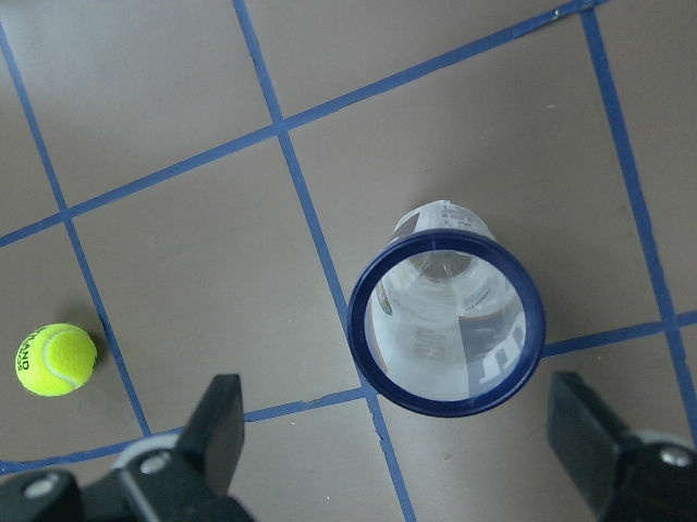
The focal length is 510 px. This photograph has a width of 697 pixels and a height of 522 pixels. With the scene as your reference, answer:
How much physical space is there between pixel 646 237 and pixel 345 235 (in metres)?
0.226

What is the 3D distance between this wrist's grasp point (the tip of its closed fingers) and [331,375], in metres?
0.299

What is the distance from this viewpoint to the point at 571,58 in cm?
36.0

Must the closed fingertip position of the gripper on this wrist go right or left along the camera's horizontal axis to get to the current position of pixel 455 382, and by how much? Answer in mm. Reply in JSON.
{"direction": "right", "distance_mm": 35}

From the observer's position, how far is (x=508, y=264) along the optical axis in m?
0.222

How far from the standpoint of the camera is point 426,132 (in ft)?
1.292

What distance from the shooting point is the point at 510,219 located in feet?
1.278

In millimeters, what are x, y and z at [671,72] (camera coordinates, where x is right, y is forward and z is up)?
(215, 347, 128)

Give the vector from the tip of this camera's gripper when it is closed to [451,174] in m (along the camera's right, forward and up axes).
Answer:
(0.062, 0.236, 0.104)

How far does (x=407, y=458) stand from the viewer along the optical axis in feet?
1.457

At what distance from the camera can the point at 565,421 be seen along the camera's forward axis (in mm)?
131

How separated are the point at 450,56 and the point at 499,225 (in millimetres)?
133

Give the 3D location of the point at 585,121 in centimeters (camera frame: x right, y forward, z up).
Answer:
(16.4, 36.5, 9.9)

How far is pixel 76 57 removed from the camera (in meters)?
0.460

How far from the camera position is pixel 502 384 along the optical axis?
0.230m

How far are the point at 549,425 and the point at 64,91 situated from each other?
1.647ft

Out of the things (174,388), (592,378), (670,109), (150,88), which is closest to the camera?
(670,109)

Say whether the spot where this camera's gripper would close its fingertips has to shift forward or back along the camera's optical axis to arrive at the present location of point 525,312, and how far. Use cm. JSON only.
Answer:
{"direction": "forward", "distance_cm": 6.9}

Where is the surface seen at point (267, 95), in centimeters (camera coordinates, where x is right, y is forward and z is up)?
(-7.4, 42.1, 13.6)

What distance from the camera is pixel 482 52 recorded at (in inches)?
14.74

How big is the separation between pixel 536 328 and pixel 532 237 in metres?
0.177

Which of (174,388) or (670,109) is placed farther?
(174,388)

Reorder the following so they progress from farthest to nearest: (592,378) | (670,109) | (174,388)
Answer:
(174,388) > (592,378) > (670,109)

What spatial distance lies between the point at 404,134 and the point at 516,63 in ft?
0.312

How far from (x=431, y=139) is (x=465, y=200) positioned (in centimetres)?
5.4

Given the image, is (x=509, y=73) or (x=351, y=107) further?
(x=351, y=107)

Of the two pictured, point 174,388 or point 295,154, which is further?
point 174,388
